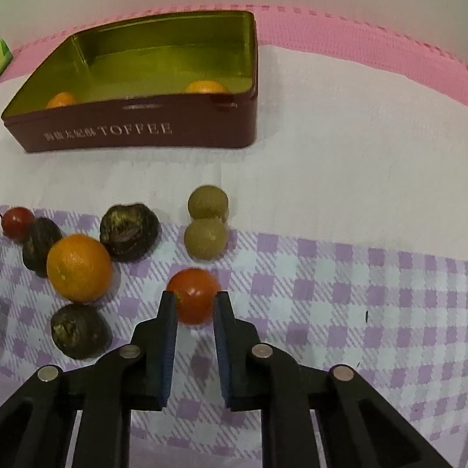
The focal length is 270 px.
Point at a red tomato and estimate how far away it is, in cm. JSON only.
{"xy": [194, 288], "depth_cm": 13.3}
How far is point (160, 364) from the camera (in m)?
0.076
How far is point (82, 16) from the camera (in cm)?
36.8
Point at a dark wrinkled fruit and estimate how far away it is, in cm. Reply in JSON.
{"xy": [129, 230], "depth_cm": 15.6}
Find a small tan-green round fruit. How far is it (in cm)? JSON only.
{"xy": [207, 236], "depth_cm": 15.0}
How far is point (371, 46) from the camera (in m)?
0.255
